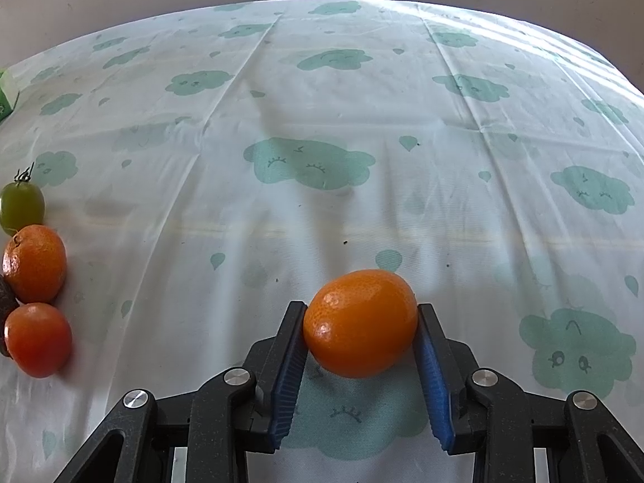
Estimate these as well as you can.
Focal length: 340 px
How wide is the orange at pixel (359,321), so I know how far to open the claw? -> Around 3.8 centimetres, I'd say.
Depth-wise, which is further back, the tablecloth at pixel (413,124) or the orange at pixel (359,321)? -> That's the tablecloth.
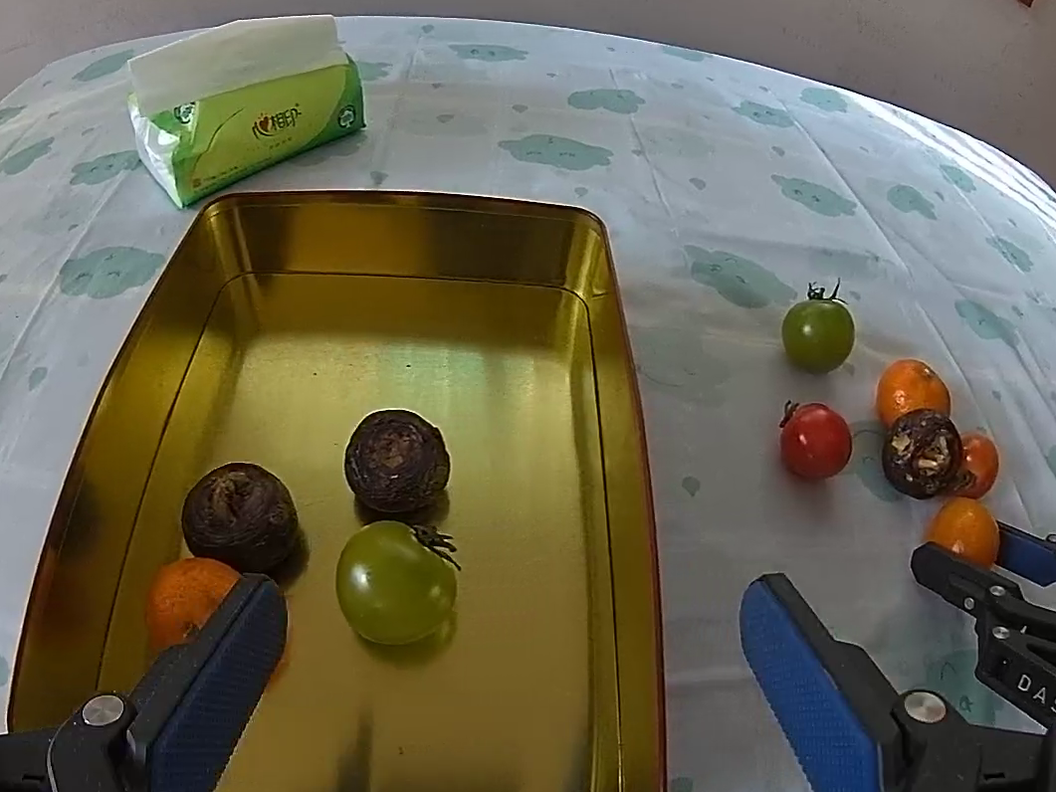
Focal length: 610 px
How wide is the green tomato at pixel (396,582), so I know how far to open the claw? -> Around 3.6 centimetres, I'd say.
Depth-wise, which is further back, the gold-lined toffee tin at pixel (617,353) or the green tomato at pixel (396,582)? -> That's the gold-lined toffee tin.
